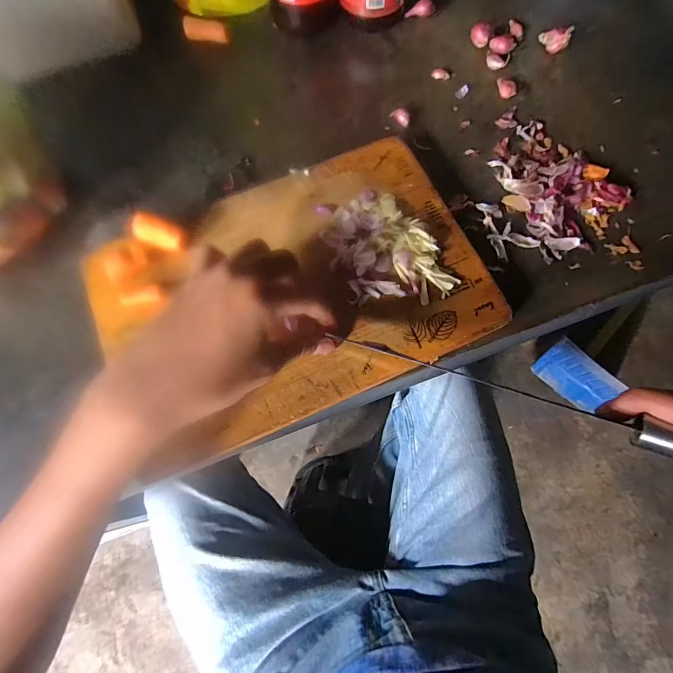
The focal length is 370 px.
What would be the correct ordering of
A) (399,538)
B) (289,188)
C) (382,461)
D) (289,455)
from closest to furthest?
1. (289,188)
2. (399,538)
3. (382,461)
4. (289,455)

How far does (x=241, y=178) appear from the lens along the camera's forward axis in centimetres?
33.8

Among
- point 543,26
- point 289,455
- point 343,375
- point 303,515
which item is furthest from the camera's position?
point 289,455

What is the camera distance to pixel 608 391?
32.76 inches

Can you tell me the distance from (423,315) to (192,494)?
41.6 cm

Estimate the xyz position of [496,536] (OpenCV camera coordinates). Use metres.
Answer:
(0.192, 0.241, 0.448)

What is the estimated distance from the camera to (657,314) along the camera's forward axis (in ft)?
3.599

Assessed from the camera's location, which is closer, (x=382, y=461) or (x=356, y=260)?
(x=356, y=260)

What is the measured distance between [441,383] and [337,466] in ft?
1.757

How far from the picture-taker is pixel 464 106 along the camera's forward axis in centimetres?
36.7

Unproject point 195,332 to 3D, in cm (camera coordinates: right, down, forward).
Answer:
(-7.7, -0.2, 20.2)

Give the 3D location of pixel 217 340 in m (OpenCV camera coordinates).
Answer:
(-0.064, 0.002, 0.200)

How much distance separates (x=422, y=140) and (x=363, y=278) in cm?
16.7

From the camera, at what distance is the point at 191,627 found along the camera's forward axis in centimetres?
44.3

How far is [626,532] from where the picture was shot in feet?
3.085

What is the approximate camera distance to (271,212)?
12.42 inches

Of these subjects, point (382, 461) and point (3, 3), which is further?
point (382, 461)

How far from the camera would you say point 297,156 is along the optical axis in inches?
13.85

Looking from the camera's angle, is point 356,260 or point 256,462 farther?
point 256,462

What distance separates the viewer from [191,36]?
39.4 cm

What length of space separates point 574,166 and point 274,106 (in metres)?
0.287

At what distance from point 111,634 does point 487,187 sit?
125.7 centimetres

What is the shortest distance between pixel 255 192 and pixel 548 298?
0.262 metres
